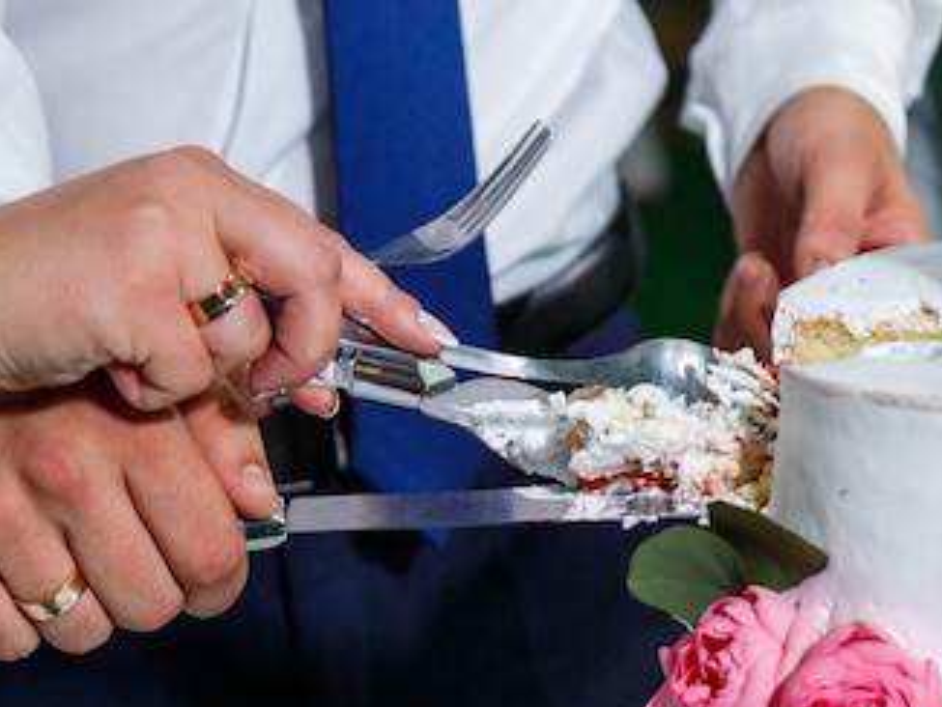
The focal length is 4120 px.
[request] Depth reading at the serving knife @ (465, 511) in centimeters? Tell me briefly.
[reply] Close to 109.2 centimetres.
